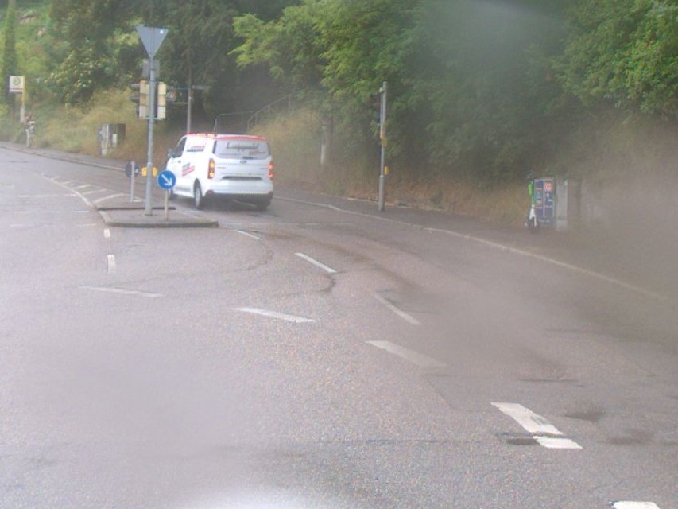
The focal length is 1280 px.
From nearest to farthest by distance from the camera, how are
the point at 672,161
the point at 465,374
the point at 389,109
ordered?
1. the point at 465,374
2. the point at 672,161
3. the point at 389,109

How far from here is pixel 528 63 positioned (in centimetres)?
2582

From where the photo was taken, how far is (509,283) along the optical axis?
18206mm

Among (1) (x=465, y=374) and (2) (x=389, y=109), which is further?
(2) (x=389, y=109)

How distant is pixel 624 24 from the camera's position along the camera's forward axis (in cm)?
2108

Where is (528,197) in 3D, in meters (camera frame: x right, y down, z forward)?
(4.47, -1.27, 30.23)

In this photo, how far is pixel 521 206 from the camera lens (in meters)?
30.1

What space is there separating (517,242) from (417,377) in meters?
14.1

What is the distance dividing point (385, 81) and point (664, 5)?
55.7ft

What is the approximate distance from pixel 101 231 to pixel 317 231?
15.2ft

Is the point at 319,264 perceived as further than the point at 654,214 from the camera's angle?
No

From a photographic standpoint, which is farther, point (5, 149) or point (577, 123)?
point (5, 149)

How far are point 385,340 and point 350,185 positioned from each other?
1115 inches

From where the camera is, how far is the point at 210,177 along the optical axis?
111 feet

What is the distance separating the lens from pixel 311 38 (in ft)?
135

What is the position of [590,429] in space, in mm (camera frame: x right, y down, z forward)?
(1641, 1088, 8394)

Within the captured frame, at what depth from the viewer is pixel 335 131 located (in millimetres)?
45631

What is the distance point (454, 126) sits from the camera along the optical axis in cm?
3466

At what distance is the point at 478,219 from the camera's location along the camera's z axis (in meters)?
31.6

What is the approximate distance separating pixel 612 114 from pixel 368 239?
5415mm

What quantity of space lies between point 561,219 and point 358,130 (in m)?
12.1

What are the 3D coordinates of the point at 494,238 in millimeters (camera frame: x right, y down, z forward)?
(3100, -292, 25411)

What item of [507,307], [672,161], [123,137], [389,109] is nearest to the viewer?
[507,307]
